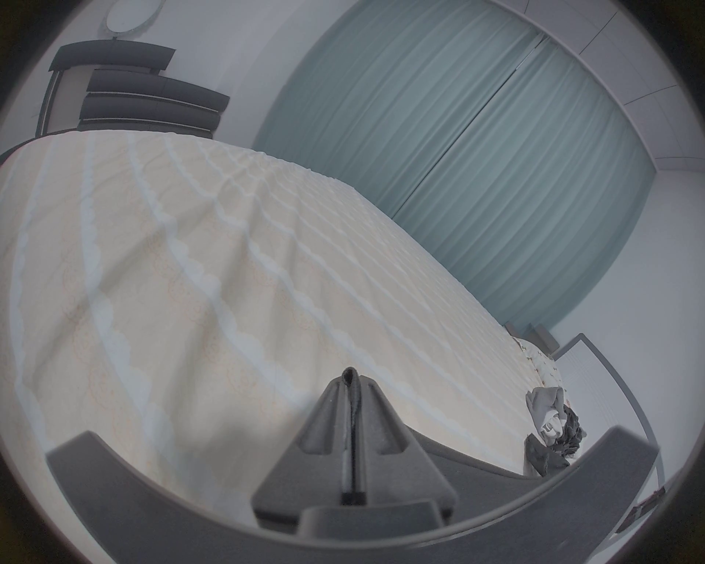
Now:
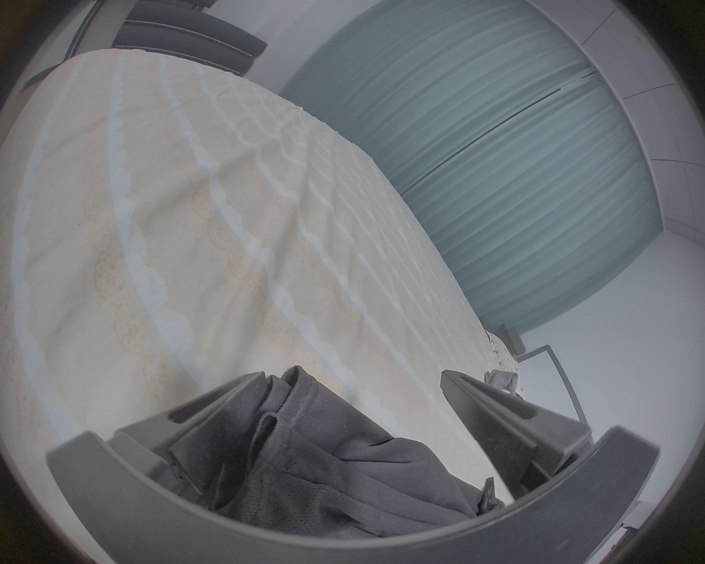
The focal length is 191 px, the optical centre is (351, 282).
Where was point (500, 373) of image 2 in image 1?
[543, 391]
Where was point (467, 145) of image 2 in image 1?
[447, 150]
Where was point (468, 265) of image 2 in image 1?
[478, 273]
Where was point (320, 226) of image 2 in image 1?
[262, 312]
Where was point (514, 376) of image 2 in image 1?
[559, 390]
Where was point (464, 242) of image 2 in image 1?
[468, 251]
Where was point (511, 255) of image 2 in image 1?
[520, 251]
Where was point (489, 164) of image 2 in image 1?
[474, 163]
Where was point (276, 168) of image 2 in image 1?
[198, 239]
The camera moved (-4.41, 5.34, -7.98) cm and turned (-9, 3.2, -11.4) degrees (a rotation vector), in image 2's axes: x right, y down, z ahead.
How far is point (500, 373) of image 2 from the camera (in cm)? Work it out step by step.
In image 1: (543, 391)
Lens distortion: too large to triangulate
Depth by eye ≈ 55.9 cm
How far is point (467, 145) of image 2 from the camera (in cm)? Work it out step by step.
In image 1: (447, 150)
Lens distortion: too large to triangulate
Depth by eye ≈ 105.8 cm
